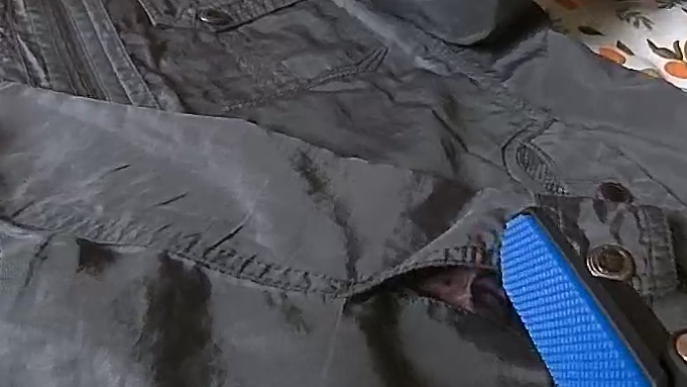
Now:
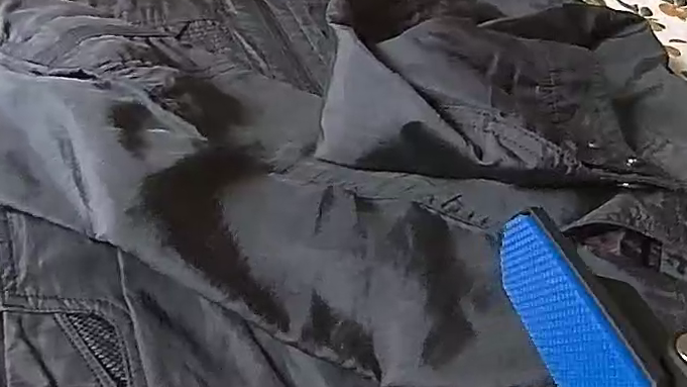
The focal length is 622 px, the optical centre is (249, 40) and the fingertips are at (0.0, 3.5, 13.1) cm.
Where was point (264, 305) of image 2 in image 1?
out of view
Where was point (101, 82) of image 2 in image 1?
out of view
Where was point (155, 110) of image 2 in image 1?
out of view
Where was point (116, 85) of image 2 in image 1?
out of view
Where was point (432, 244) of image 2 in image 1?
[175, 315]
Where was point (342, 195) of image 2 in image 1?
[66, 247]
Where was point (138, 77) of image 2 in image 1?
out of view
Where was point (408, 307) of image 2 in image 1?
out of view
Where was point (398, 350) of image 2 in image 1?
out of view
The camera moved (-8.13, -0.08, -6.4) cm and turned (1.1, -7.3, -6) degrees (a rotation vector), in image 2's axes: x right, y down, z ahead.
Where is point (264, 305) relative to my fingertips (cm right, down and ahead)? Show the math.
Match in image 1: out of view, so can't triangulate
Depth by eye ≈ 20.5 cm
Right of the camera ≈ 0.5 cm
Down from the camera ≈ 9.3 cm
Offset = (right, down, depth) - fingertips = (0.5, 9.3, 20.5) - (0.0, 3.5, 13.1) = (0.5, 5.8, 7.4) cm
Between the fingers? no
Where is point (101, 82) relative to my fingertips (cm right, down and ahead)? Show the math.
Match in image 1: out of view, so can't triangulate
Depth by eye ≈ 30.6 cm
Right of the camera ≈ -7.5 cm
Down from the camera ≈ 2.1 cm
Offset = (right, down, depth) - fingertips = (-7.5, 2.1, 30.6) - (0.0, 3.5, 13.1) = (-7.5, -1.4, 17.5) cm
Between the fingers? no
